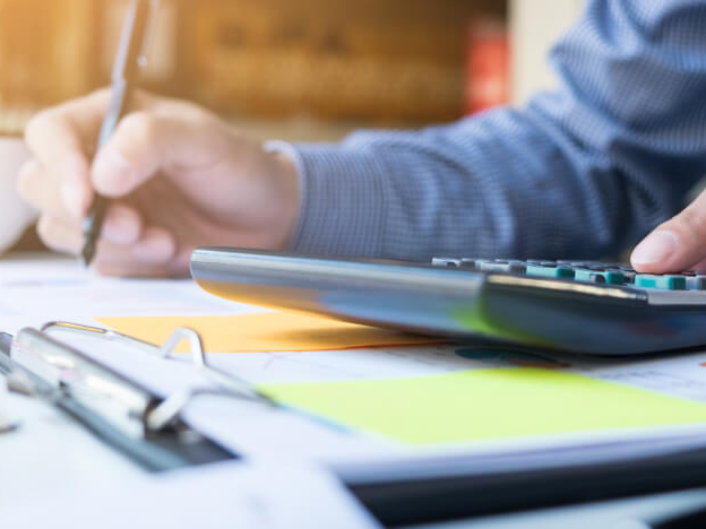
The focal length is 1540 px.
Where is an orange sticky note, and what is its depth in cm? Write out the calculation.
Pixel: (266, 332)
Edges: (97, 319), (431, 340)
Apparent size = sqrt((431 - 97)**2 + (340 - 319)**2) = 335 px
Real size ~ 9.2 cm
Depth = focal length * real size / apparent size = 1540 * 9.2 / 335 = 42.3 cm
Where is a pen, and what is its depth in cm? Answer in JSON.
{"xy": [118, 102], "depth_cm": 68.2}
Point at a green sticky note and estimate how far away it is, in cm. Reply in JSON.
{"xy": [492, 405], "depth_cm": 32.7}
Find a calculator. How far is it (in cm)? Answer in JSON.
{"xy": [521, 297], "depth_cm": 35.1}
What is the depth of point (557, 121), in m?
0.855
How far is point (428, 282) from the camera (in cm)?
35.4
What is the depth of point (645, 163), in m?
0.848
